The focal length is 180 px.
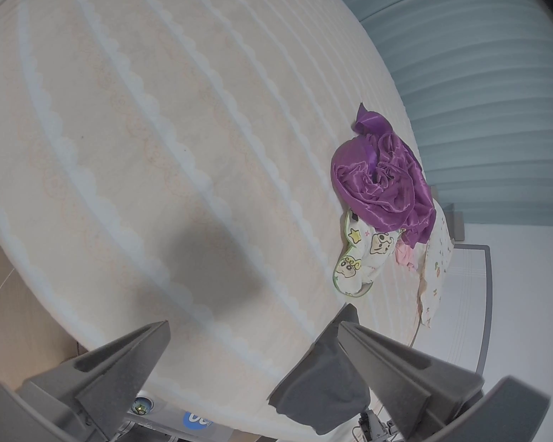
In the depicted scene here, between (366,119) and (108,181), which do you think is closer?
(108,181)

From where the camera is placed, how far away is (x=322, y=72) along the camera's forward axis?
29.4 centimetres

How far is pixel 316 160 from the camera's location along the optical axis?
0.255 meters

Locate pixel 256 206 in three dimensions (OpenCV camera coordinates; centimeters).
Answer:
(-2.0, -1.4, 18.6)

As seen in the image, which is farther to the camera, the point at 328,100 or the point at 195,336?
the point at 328,100

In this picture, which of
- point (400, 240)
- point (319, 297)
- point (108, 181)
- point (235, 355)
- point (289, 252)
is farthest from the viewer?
point (400, 240)

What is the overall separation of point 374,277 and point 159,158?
0.350m

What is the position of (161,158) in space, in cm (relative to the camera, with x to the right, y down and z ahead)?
(-9.0, -5.2, 12.8)

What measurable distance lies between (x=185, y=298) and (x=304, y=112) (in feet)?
0.896

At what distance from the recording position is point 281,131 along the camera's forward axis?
0.215 meters

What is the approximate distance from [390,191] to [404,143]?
215 mm

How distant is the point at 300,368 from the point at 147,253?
24.3 cm

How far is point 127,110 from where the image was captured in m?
0.108

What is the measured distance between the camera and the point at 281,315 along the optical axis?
201mm

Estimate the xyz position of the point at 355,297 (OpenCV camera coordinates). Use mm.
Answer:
(154, 143, 324)

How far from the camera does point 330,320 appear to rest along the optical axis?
0.882ft

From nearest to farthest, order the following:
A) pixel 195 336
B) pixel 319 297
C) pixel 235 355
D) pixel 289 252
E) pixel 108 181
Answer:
pixel 108 181 < pixel 195 336 < pixel 235 355 < pixel 289 252 < pixel 319 297

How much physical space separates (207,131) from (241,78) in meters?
0.088

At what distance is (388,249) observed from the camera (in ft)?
0.908

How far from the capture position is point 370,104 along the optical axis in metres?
0.434

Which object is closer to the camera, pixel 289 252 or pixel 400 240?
pixel 289 252

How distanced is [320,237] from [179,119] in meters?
0.216

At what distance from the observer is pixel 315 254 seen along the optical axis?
24.3 centimetres
